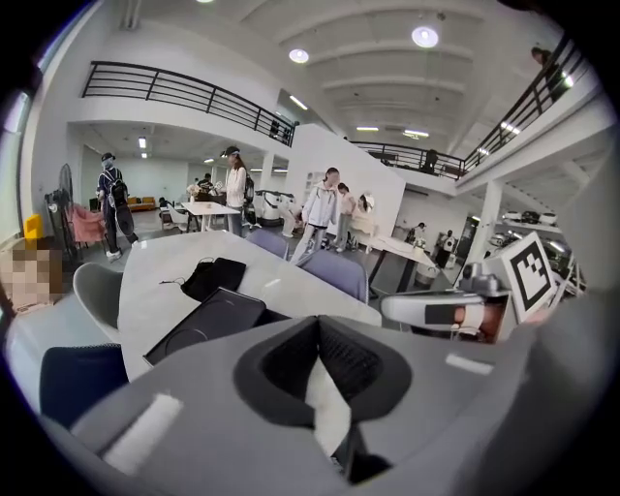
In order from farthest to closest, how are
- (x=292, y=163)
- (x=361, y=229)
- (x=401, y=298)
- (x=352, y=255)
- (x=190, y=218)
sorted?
(x=292, y=163), (x=361, y=229), (x=352, y=255), (x=190, y=218), (x=401, y=298)

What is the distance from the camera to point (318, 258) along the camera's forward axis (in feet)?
2.382

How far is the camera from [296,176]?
166.02 inches

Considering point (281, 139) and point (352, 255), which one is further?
point (281, 139)

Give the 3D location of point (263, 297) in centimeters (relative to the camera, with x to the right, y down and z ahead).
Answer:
(-16.3, 16.7, 44.6)

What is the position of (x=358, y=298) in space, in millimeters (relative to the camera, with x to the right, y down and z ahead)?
(195, 224, 590)

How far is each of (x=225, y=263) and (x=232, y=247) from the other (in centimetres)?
24.1

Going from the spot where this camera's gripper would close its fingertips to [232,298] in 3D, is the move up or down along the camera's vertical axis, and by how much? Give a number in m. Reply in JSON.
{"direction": "down", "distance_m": 0.076}

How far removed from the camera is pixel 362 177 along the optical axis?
3611 millimetres

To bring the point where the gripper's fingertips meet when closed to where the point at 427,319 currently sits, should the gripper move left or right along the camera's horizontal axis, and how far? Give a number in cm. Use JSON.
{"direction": "right", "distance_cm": 10.1}

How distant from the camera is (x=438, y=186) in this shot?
3626 millimetres

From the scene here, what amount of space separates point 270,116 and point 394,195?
4308mm

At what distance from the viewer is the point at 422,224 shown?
4.497m

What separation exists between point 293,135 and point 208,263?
5179mm

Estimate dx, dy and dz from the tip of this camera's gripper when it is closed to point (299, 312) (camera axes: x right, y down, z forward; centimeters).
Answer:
(-4.9, 14.7, 31.0)

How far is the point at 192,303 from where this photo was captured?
333mm

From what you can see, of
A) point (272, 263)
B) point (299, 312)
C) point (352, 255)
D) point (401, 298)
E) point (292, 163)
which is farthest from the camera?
point (292, 163)

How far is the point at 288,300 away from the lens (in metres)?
0.460

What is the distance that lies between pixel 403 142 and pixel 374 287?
4.891m

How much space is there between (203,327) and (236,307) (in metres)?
0.087

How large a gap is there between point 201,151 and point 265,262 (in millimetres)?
5186

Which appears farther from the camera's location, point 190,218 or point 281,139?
point 281,139

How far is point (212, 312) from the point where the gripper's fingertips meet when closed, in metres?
0.295

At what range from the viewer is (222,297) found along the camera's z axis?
31.6 cm

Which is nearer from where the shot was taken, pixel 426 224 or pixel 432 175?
pixel 432 175

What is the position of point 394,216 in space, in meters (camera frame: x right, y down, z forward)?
(2.192, -0.807, 3.604)

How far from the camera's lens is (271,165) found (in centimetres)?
412.1
